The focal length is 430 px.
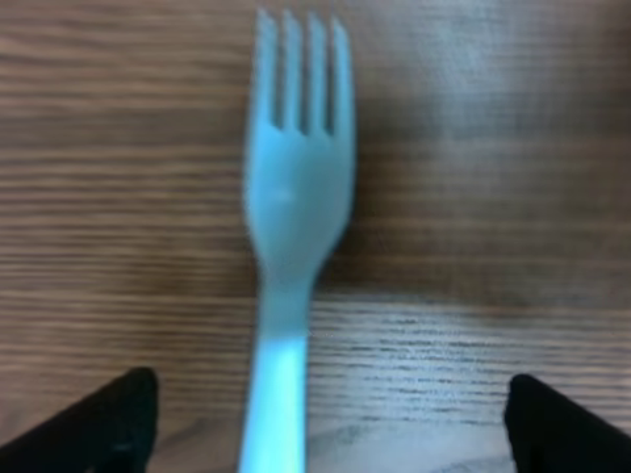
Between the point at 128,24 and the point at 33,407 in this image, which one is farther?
the point at 33,407

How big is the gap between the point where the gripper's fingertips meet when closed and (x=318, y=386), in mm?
30

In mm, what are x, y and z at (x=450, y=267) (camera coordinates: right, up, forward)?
(35, -8, 109)

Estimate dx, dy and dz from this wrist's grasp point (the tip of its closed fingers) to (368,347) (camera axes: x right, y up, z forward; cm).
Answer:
(1.1, 0.3, 2.3)

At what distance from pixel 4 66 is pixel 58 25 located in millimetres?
19

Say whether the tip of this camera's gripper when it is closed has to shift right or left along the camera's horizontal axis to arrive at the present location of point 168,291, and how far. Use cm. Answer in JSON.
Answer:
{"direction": "left", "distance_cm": 4.5}

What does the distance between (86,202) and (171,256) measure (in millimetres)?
27

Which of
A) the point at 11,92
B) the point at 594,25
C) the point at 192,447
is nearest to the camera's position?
the point at 594,25

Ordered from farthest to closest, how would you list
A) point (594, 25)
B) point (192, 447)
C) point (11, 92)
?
point (192, 447), point (11, 92), point (594, 25)

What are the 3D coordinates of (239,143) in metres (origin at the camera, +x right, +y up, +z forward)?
(-0.019, 0.023, 0.108)

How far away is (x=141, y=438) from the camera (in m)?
0.089

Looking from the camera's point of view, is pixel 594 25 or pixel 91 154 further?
pixel 91 154

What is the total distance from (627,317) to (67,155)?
153 mm

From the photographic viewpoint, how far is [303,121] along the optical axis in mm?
102

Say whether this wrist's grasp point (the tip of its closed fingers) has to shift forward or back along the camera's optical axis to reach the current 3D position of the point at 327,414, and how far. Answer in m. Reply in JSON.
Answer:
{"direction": "forward", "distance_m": 0.031}

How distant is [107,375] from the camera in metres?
0.133

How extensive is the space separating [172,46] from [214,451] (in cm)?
11.8

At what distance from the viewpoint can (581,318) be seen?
0.108 meters

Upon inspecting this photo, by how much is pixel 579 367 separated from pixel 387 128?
0.270ft

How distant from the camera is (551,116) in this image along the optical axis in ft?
0.316

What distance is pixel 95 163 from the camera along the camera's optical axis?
0.377 ft

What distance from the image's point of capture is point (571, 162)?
0.098m

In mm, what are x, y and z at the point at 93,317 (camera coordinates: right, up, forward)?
(-65, -24, 128)

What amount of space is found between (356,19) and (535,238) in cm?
6.8

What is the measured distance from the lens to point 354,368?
12.1cm

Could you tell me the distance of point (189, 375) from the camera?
0.129m
